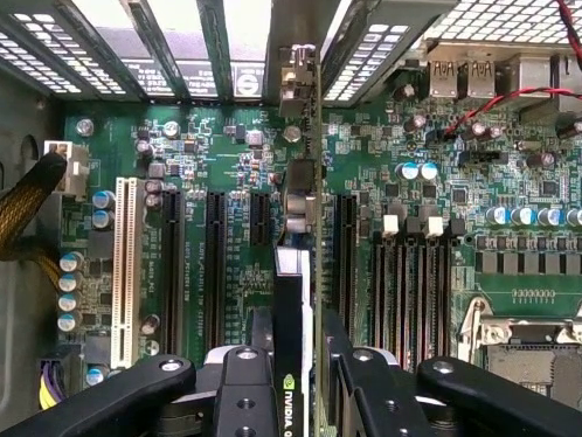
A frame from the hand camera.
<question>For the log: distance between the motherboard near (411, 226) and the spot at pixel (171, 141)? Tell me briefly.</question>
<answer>Around 0.120 meters.</answer>
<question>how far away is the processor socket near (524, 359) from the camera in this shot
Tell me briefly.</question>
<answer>Close to 0.232 meters.</answer>
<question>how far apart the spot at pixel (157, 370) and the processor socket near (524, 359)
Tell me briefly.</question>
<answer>Approximately 0.196 meters.</answer>
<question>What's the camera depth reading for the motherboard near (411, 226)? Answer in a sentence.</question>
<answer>The motherboard near (411, 226) sits about 0.213 meters away.</answer>
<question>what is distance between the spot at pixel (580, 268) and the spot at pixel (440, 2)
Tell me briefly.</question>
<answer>Roughly 0.173 meters in a straight line.</answer>
